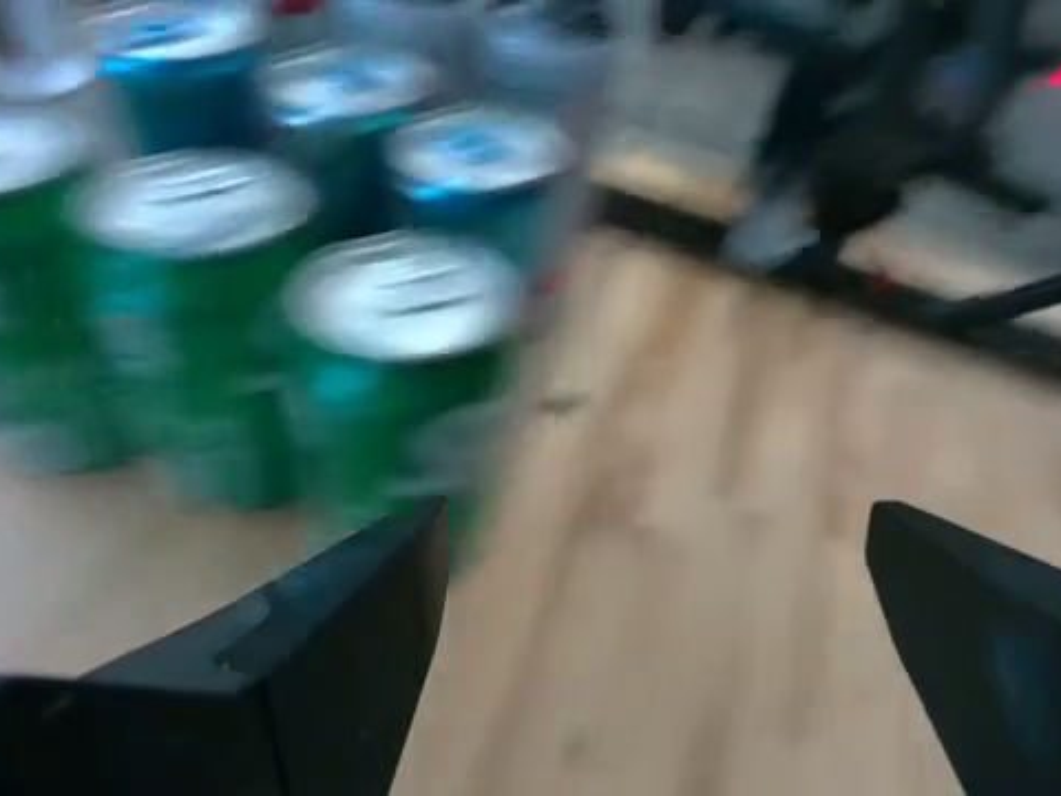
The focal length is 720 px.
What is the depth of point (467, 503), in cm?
23.9
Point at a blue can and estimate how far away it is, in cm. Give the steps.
Pixel: (180, 47)
Edge pixels: (106, 80), (258, 71)
Size in pixels = sqrt((258 - 106)**2 + (80 - 71)**2) = 152 px
Physical size ~ 5.1 cm
Distance from the camera = focal length * physical size / size in pixels = 720 * 5.1 / 152 = 24.2 cm
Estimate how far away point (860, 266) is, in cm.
70.2
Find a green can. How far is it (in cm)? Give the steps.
Pixel: (401, 299)
Edge pixels: (292, 383), (502, 399)
Size in pixels = sqrt((502 - 292)**2 + (399 - 383)**2) = 211 px
Physical size ~ 5.9 cm
Distance from the camera = focal length * physical size / size in pixels = 720 * 5.9 / 211 = 20.1 cm
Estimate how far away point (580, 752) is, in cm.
38.0
